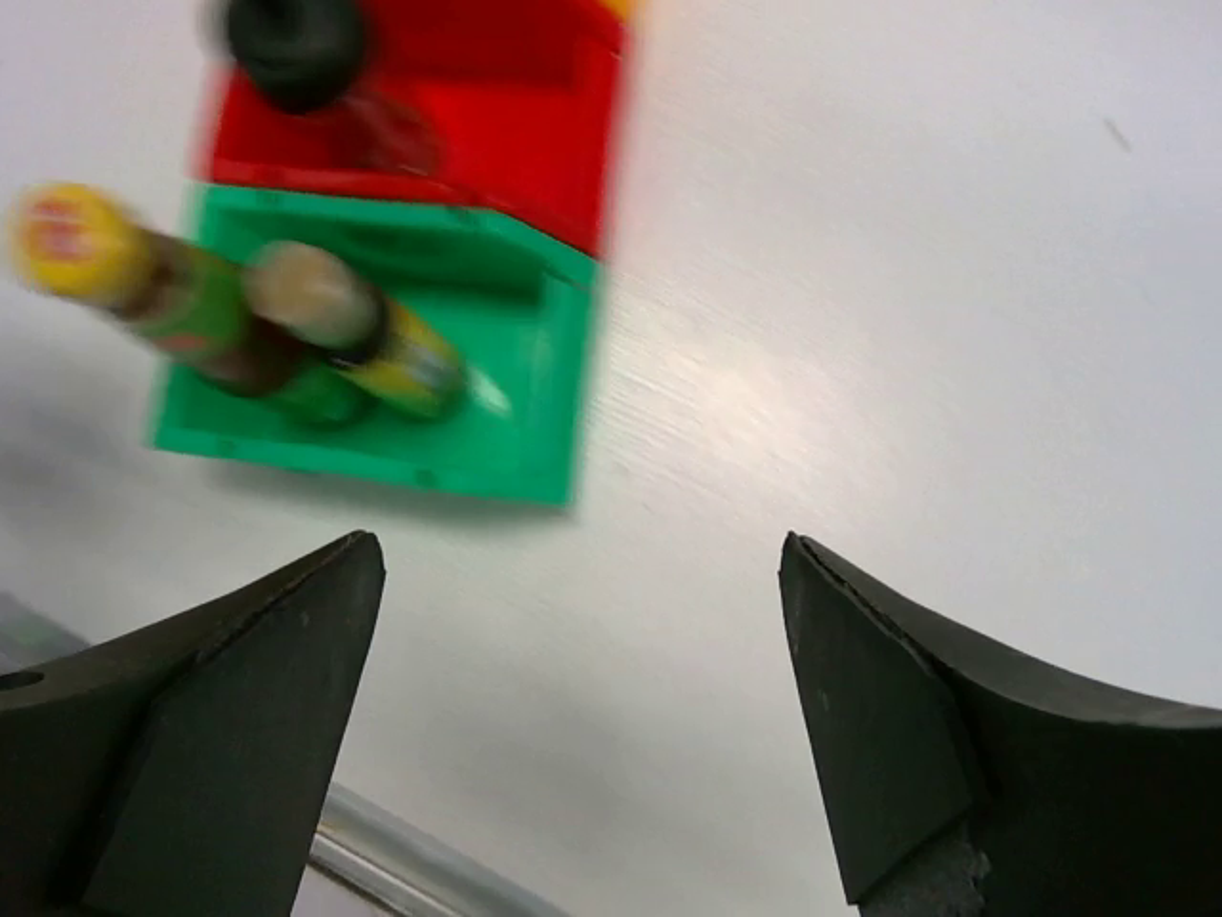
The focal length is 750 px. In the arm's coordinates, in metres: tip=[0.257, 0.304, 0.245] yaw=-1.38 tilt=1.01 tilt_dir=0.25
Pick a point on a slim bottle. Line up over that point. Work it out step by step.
Slim bottle: pixel (79, 247)
Spot straight below the gripper: (636, 557)
Error right in the image ≈ -0.148 m
Error up in the image ≈ 0.084 m
Image right, in the arm's axes = (cos(yaw), sin(yaw)) = (cos(-1.38), sin(-1.38)) = (0.190, -0.982)
Image up, in the arm's axes = (-sin(yaw), cos(yaw)) = (0.982, 0.190)
Move = error right * image right + error up * image up = -0.148 * (0.190, -0.982) + 0.084 * (0.982, 0.190) = (0.054, 0.161) m
Goal = tip + move = (0.257, 0.304) + (0.054, 0.161) = (0.311, 0.465) m
Length of the move = sqrt(0.054^2 + 0.161^2) = 0.170 m
Lined up before moving (within 0.02 m)? 0.170 >= 0.02, so no
